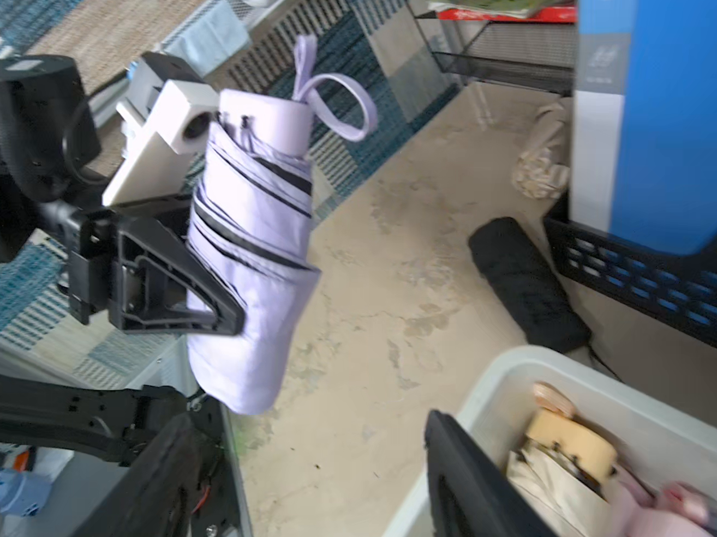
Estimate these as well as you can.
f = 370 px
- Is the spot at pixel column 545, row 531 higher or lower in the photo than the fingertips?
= lower
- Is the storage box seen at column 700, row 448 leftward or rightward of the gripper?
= right
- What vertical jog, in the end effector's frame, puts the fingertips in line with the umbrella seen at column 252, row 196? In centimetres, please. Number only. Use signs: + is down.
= -1.9
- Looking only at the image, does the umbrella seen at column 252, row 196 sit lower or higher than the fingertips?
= higher
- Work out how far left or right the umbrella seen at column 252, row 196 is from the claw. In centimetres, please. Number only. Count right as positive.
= -3.0
